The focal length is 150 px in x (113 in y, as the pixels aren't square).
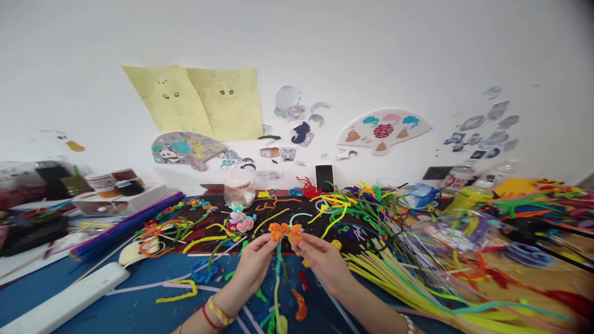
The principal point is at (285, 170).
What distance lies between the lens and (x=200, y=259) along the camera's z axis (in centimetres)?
36.9

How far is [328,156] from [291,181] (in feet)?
0.76

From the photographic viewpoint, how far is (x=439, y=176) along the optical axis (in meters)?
0.68

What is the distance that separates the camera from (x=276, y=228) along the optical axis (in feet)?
0.94

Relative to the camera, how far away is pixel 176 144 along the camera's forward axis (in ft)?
2.00

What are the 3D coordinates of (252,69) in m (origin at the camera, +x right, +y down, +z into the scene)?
(-0.103, -0.415, 0.454)

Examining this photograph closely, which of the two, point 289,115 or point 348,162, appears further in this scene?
point 348,162

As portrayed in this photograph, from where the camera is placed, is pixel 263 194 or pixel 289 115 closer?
pixel 289 115

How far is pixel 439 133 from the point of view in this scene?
56.7 cm

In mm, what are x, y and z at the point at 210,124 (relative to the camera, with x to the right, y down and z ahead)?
(-286, -233, 556)

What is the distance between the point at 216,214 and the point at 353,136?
25.15 inches

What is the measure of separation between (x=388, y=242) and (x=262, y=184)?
0.53 metres

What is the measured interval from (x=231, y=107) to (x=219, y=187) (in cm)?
48.2

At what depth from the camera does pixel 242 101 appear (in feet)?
1.67

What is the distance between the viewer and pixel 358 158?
619mm

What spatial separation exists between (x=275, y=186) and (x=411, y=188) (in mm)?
633

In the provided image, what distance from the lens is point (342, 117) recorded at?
0.53m

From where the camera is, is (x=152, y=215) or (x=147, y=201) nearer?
(x=152, y=215)

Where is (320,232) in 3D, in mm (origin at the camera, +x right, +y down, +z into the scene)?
(100, 239, 429)

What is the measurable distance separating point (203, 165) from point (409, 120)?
33.63 inches

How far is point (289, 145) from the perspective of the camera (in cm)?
59.5
